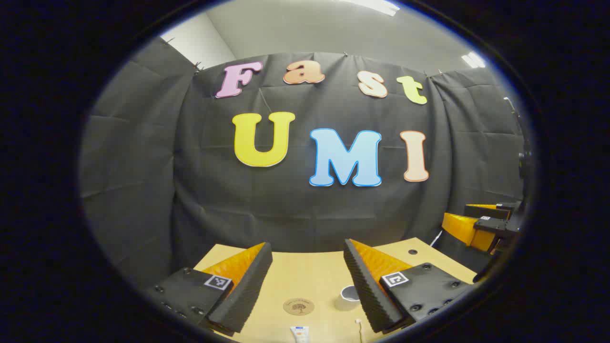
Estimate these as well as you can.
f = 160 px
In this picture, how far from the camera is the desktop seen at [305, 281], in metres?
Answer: 0.494 m
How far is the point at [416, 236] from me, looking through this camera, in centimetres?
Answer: 74.8 cm
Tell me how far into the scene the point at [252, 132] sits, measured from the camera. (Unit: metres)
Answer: 0.796 m
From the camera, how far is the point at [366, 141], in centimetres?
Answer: 77.7 cm
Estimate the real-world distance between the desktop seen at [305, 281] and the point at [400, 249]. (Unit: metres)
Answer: 0.579 m
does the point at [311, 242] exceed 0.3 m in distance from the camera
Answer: Yes
